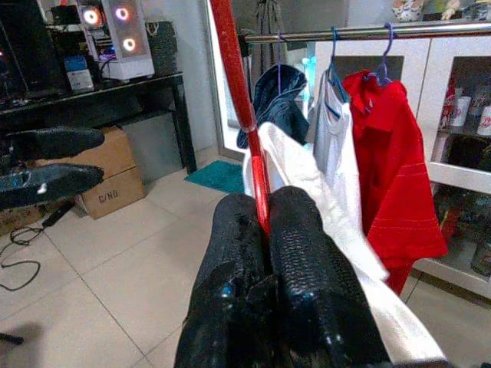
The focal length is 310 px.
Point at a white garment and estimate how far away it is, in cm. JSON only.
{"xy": [330, 133], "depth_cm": 62.0}
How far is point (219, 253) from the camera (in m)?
0.067
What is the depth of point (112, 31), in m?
1.445
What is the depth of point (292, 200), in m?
0.084
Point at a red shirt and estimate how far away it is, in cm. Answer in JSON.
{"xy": [401, 228], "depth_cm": 51.5}
